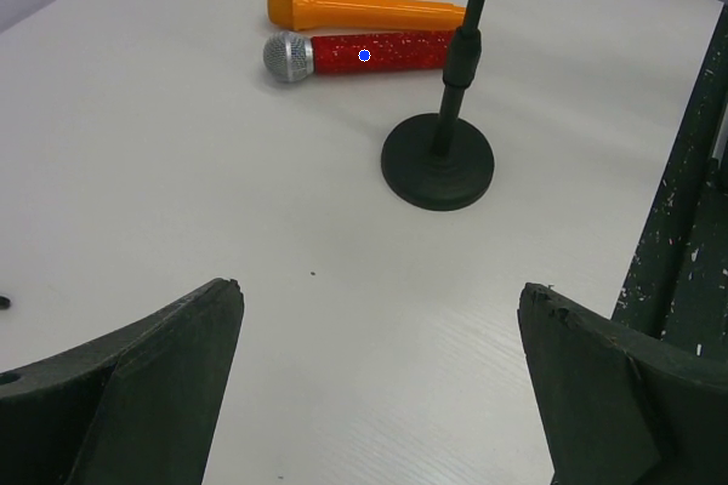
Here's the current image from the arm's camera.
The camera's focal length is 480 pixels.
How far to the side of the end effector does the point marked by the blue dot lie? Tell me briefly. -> Maybe 19 mm to the left.
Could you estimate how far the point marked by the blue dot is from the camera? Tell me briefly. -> Looks like 497 mm.
